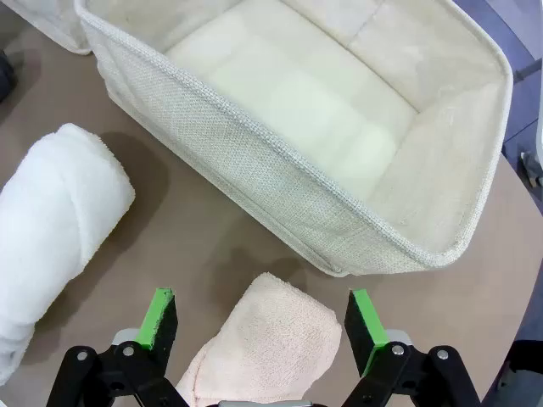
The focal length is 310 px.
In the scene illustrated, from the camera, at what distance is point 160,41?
0.777 feet

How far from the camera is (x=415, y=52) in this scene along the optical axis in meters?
0.25

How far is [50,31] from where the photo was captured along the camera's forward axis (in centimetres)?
22.0

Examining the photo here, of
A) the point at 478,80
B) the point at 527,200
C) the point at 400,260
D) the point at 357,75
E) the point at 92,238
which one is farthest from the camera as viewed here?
the point at 527,200

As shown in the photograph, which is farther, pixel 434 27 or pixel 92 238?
pixel 434 27

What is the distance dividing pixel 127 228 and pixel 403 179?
0.749 feet

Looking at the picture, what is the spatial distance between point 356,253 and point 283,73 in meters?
0.18

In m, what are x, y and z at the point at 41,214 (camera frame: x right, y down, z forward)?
(-0.137, 0.003, 0.147)

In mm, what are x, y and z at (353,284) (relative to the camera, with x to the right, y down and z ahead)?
(71, 65, 257)

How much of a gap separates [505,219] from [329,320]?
294mm

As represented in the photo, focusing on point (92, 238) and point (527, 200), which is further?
point (527, 200)

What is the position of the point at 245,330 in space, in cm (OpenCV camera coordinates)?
(-1.7, 7.8, 18.8)

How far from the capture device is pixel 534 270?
31.9 cm

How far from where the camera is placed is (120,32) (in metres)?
0.12

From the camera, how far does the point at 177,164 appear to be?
0.24 m

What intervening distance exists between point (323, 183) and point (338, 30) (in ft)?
0.76

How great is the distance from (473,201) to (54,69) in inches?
14.37

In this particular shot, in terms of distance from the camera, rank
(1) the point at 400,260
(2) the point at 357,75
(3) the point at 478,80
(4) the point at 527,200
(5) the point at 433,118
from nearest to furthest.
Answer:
(1) the point at 400,260, (3) the point at 478,80, (5) the point at 433,118, (2) the point at 357,75, (4) the point at 527,200

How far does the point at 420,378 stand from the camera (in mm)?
87

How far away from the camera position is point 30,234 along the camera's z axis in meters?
0.14

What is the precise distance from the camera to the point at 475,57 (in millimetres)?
210

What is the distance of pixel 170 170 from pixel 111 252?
82 mm

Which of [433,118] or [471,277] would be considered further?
[471,277]
